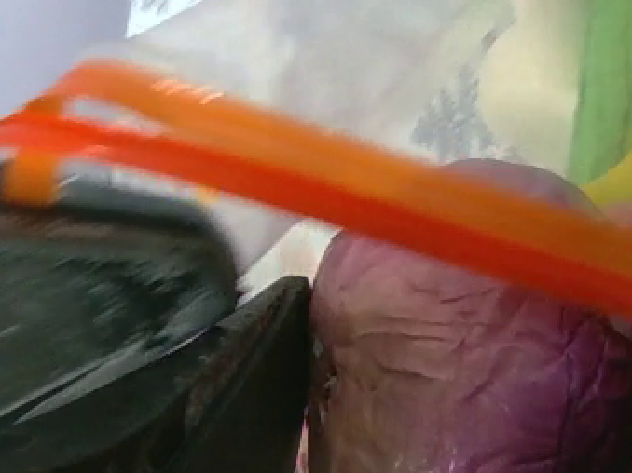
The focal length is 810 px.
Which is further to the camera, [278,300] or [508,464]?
[278,300]

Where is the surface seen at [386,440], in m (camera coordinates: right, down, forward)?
(0.009, 0.026, 0.105)

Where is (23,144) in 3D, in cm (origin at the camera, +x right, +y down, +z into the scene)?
(-3.6, -1.2, 11.0)

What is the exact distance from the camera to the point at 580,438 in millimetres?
101

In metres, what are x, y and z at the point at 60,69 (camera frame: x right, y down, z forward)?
(-0.203, -0.137, 0.705)

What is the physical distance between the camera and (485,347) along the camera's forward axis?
3.87 inches

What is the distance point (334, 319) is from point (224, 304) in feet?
0.057

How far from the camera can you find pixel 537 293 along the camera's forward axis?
97mm

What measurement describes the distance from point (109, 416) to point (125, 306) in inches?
1.67

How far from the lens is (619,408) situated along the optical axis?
8.2 cm

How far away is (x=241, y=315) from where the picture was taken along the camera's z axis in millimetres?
117

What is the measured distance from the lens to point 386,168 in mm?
97

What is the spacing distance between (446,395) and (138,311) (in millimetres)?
44

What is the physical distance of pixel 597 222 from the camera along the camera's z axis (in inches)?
3.83

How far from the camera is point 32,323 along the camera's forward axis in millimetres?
115

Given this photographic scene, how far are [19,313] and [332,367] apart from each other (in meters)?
0.042

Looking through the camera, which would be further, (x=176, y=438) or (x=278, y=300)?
(x=278, y=300)

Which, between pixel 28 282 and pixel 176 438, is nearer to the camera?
pixel 176 438

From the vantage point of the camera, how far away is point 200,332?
11.8 cm
